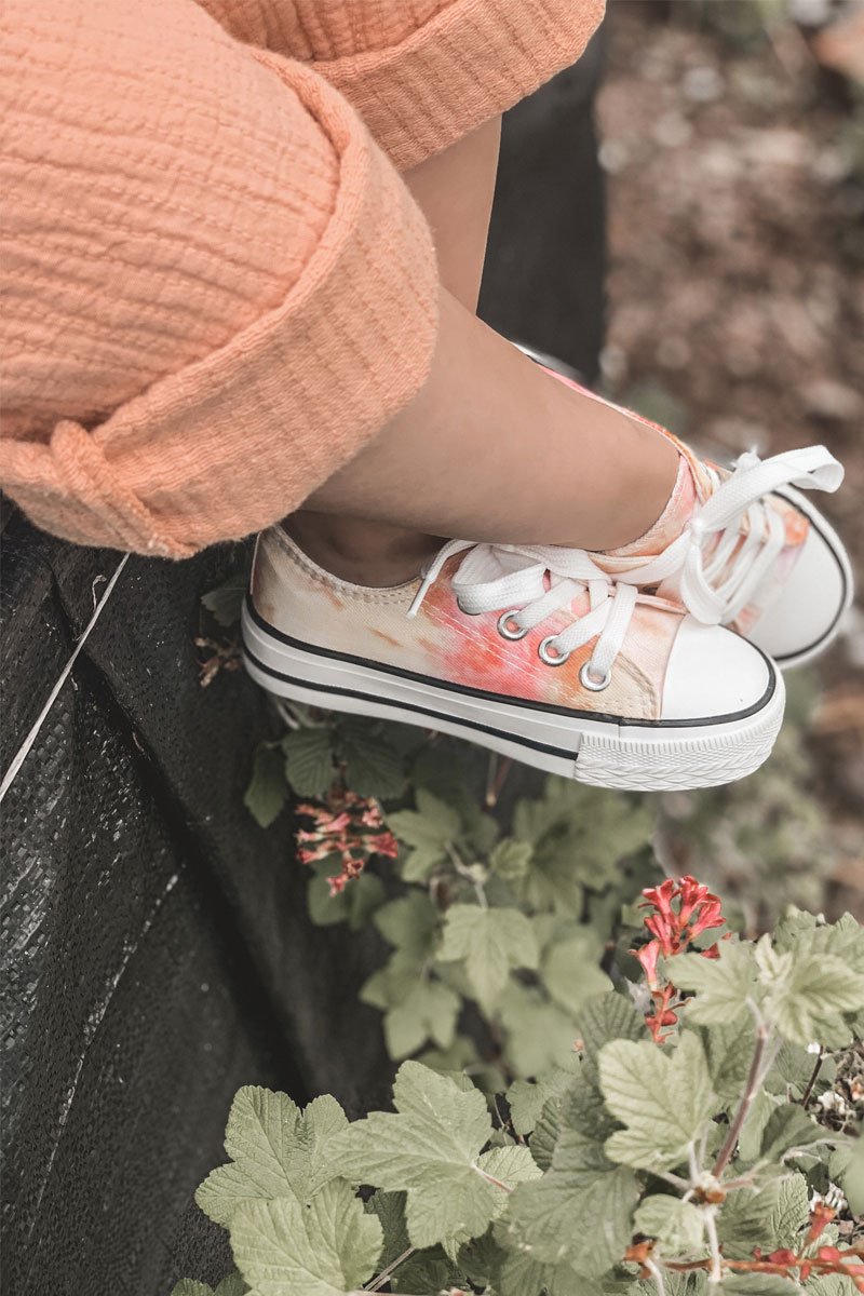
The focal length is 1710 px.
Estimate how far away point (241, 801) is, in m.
0.612
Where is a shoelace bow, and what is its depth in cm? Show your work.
Pixel: (734, 534)
Edges: (677, 596), (820, 446)
Size in pixels = √((820 - 677)² + (596 - 446)²) = 207 px
True size ≈ 6.9 cm
Depth = focal length × true size / size in pixels = 1710 × 6.9 / 207 = 57.0 cm
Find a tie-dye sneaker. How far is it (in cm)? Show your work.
Pixel: (520, 662)
Edges: (247, 604), (780, 717)
Size in pixels = √((780 - 247)² + (717 - 604)²) = 545 px
True size ≈ 17.9 cm
Depth = focal length × true size / size in pixels = 1710 × 17.9 / 545 = 56.2 cm
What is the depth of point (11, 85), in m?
0.402
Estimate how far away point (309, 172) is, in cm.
42.7
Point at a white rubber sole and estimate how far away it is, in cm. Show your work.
Pixel: (522, 724)
Edges: (246, 665), (759, 763)
Size in pixels = √((759 - 246)² + (763 - 665)²) = 522 px
True size ≈ 17.5 cm
Depth = focal length × true size / size in pixels = 1710 × 17.5 / 522 = 57.3 cm
